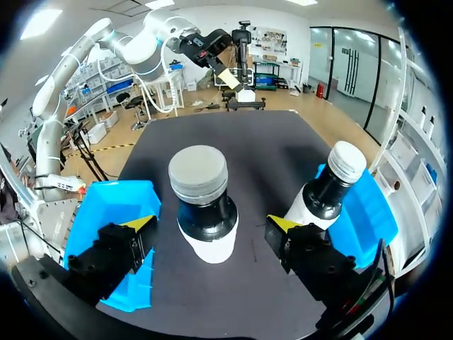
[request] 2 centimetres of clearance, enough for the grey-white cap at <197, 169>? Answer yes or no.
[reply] No
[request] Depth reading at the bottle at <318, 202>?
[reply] The depth at the bottle at <318, 202> is 13.0 centimetres.
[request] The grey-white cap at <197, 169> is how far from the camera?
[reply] The grey-white cap at <197, 169> sits 9.1 centimetres from the camera.
